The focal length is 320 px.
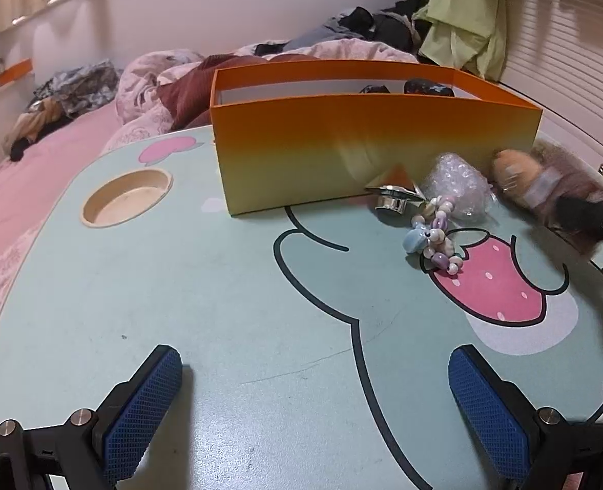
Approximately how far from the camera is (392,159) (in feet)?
0.60

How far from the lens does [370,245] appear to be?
0.16 metres

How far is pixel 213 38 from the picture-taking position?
41.57 inches

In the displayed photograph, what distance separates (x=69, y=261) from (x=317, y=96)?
0.590 ft

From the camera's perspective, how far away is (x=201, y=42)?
1051 millimetres

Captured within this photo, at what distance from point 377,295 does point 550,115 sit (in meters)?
1.02

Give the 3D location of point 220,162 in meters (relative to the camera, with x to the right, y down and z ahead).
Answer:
(-0.043, -0.044, 0.162)

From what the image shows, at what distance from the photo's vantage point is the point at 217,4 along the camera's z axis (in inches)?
37.89

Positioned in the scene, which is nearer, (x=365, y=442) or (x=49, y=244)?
(x=365, y=442)

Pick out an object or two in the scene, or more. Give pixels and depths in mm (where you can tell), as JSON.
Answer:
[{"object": "bead chain", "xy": [435, 238]}, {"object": "mint-green lap table", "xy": [214, 294], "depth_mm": 143}, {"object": "orange container", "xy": [368, 150], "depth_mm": 176}]

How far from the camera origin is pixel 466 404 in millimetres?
86

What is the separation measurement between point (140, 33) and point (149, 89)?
782mm

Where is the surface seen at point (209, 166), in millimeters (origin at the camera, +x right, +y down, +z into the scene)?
(-72, -62, 238)

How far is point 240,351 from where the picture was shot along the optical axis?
121 mm

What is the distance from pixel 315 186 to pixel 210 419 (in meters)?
0.14

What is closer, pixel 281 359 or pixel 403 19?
pixel 281 359

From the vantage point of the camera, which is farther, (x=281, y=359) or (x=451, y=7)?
(x=451, y=7)

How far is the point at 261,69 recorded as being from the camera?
242 millimetres
